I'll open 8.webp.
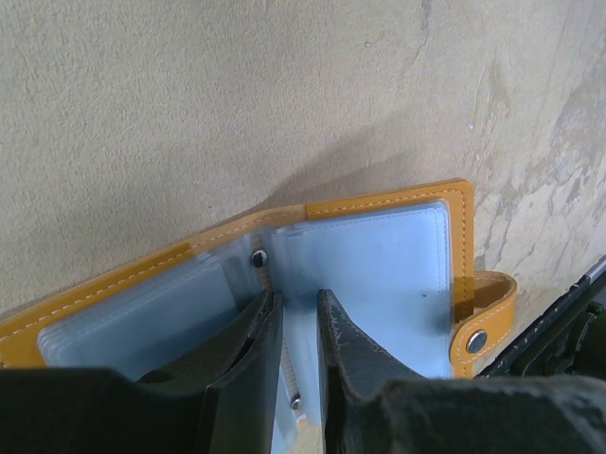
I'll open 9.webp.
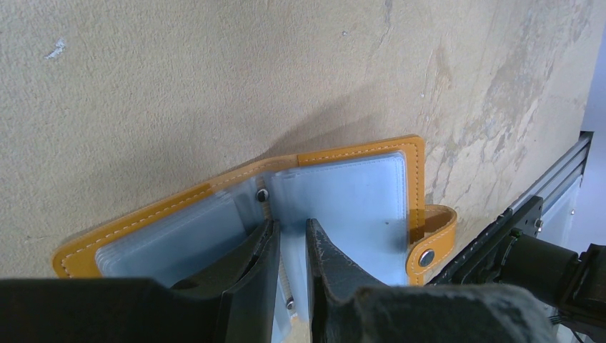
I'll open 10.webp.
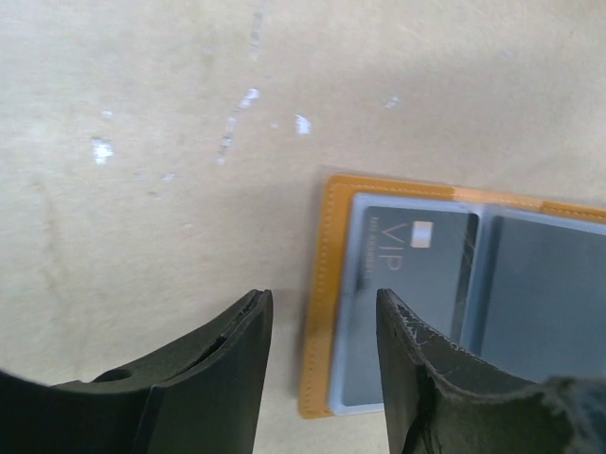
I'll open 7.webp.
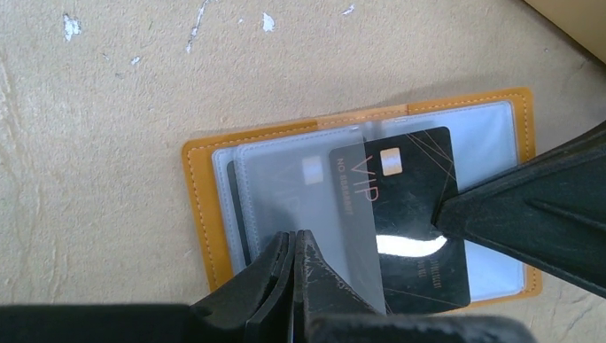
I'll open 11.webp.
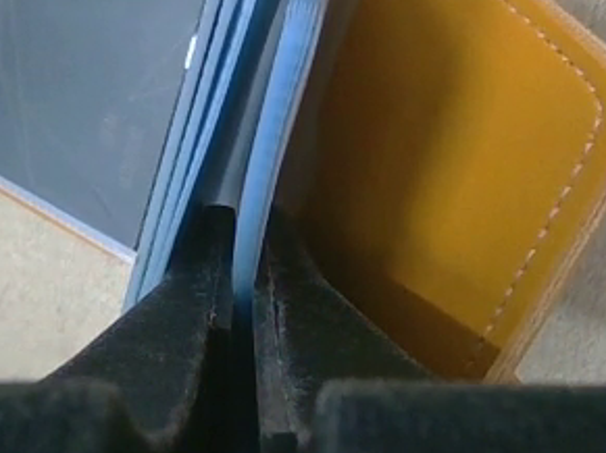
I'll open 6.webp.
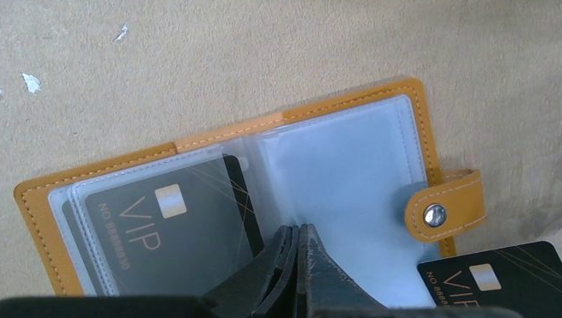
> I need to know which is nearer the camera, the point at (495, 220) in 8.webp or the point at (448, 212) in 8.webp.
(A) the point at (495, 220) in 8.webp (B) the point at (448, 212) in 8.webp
B
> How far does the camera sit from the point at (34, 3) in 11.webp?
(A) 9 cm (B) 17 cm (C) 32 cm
B
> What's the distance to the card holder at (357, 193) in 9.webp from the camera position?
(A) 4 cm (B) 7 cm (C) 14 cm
C
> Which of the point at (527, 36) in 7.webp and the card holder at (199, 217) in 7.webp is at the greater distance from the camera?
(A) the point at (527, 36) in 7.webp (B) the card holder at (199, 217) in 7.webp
A
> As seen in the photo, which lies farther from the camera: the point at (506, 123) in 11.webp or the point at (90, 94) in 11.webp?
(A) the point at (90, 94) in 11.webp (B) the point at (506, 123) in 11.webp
A
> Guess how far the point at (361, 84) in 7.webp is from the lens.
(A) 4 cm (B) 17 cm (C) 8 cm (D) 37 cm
B
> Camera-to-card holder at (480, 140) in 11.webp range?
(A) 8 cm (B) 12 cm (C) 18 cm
B
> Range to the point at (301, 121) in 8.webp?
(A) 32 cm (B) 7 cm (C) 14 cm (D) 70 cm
C
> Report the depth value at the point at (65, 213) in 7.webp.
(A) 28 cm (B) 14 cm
B
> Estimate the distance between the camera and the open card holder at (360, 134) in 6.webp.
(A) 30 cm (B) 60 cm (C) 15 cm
C
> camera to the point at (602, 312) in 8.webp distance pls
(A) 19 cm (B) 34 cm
B
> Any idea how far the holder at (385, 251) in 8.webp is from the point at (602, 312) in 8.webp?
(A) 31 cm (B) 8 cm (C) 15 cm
A
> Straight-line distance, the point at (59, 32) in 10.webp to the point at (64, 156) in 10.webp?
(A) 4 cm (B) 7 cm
A
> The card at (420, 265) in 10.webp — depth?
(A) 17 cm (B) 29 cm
A
